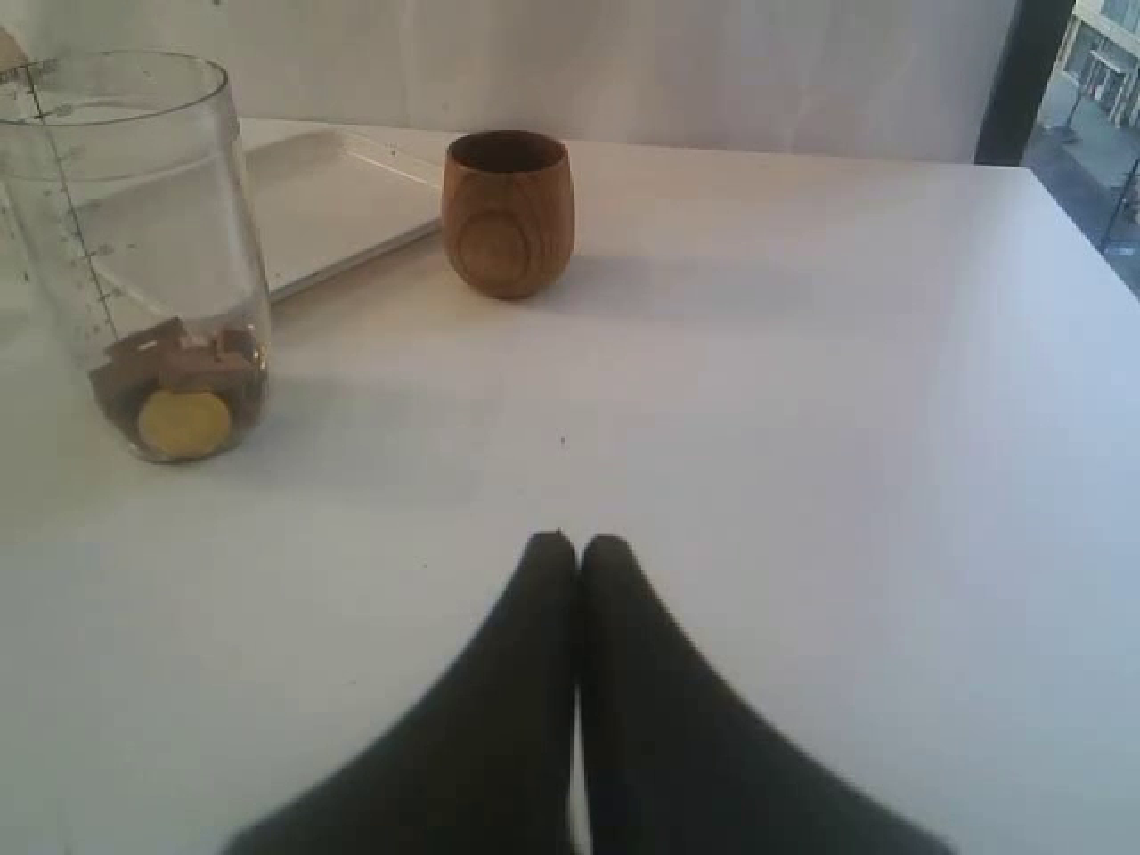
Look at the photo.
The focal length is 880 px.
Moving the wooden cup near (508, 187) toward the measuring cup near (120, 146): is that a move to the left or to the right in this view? Left
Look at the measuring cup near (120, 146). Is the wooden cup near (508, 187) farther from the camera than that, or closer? Farther
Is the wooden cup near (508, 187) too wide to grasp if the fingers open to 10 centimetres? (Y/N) N
